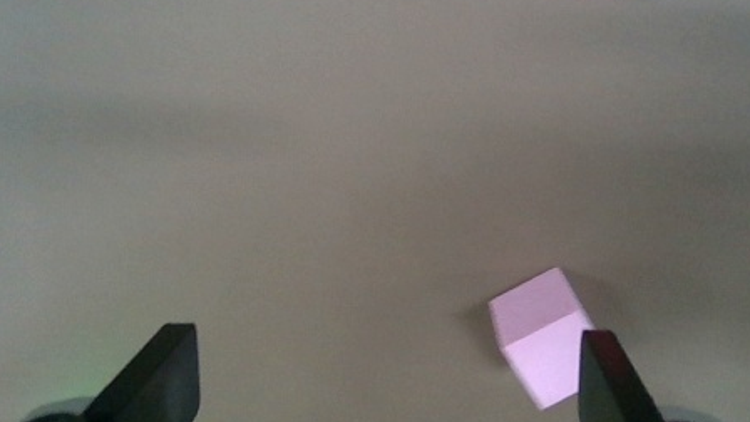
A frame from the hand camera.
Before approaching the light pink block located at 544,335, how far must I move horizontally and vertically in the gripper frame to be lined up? Right: 8.9 cm, down: 11.5 cm.
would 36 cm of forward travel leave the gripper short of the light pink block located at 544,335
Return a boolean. False
